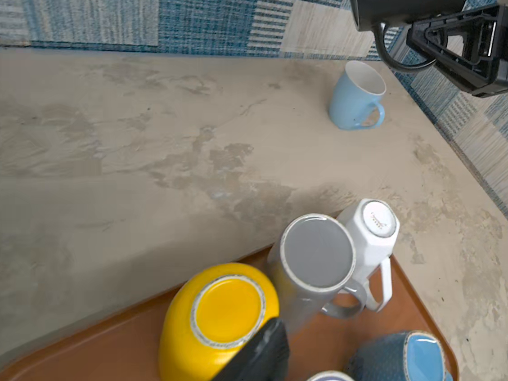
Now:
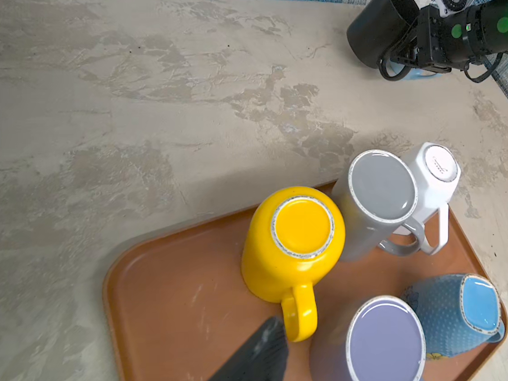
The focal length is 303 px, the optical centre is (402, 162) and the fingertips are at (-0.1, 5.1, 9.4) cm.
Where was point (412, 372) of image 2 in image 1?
out of view
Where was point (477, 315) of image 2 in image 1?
[422, 375]
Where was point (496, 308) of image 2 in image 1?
[442, 363]
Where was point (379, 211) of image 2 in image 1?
[315, 280]
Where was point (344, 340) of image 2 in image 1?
out of view
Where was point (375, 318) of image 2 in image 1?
out of view
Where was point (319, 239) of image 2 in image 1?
[248, 322]
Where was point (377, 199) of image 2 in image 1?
[312, 267]
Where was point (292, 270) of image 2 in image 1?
[215, 363]
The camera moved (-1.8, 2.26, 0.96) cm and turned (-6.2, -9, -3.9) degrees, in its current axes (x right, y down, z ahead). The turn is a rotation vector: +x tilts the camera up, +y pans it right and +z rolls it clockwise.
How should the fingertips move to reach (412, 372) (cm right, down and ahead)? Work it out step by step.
In image 1: out of view, so can't triangulate
Estimated depth ≈ 25.0 cm
Right of the camera ≈ 0.8 cm
Down from the camera ≈ 16.3 cm
Offset = (right, down, depth) - fingertips = (0.8, 16.3, 25.0) - (-0.1, 5.1, 9.4) = (0.9, 11.2, 15.6) cm
Between the fingers? no
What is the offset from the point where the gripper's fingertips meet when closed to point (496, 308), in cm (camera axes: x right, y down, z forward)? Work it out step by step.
In image 1: (442, 363)
Lens distortion: small
Without the rotation = (442, 363) rotated by (6.2, 9, 3.9) degrees = (475, 327)
Disparity in x = 475 - 496 = -21 px
Pixels from centre = 475 - 402 = 73 px
Depth = (focal length * move right - pixels from centre * move ahead) / disparity = (303 * (-1.8) - 73 * 0.96) / (-21) = (-545.4 - 70.08) / (-21) = -615.48 / (-21) = 29.3 cm
Right of the camera ≈ 9.2 cm
Down from the camera ≈ 13.2 cm
Offset = (right, down, depth) - fingertips = (9.2, 13.2, 29.3) - (-0.1, 5.1, 9.4) = (9.3, 8.1, 19.9) cm
Between the fingers? no
